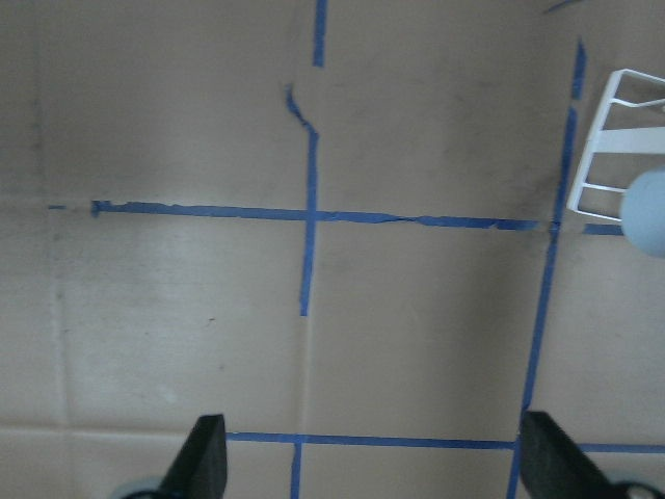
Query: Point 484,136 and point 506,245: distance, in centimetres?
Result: ~10.8 cm
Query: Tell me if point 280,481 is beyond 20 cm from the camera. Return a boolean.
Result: true
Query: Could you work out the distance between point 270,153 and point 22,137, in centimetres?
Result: ~22.9 cm
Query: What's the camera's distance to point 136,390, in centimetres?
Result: ~49.7 cm
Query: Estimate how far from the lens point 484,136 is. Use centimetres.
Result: ~45.0 cm
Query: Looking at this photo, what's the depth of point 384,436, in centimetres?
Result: ~51.4 cm
